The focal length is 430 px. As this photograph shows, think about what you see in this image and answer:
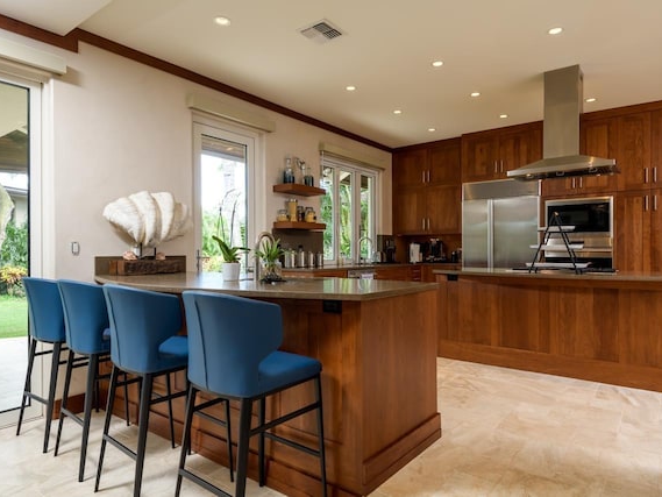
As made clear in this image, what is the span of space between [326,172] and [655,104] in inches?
153

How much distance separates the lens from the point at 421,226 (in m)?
6.66

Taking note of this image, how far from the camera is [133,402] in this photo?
2.93 metres

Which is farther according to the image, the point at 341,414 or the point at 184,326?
the point at 184,326

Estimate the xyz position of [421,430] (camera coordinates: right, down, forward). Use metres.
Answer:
(0.51, 1.01, 2.36)

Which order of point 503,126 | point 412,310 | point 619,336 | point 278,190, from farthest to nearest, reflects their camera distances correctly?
point 503,126, point 278,190, point 619,336, point 412,310

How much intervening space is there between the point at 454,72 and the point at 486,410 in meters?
2.92

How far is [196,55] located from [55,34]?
987 mm

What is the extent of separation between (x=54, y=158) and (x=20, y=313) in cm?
113

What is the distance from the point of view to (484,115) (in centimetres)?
518

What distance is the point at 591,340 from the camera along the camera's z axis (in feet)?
11.6

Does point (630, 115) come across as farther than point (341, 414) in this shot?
Yes

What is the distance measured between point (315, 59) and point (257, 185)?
153 cm

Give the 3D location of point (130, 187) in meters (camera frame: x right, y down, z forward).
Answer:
(-1.60, -0.48, 3.45)

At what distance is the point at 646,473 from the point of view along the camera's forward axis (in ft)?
6.91

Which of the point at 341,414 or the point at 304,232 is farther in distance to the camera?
the point at 304,232

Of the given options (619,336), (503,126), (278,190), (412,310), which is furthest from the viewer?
(503,126)

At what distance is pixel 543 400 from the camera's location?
3.11 m

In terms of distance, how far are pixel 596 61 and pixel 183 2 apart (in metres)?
3.37

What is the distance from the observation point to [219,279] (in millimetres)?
2790

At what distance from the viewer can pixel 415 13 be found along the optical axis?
2917mm

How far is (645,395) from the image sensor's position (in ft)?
10.5

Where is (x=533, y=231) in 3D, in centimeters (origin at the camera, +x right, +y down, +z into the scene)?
(260, -23, 541)
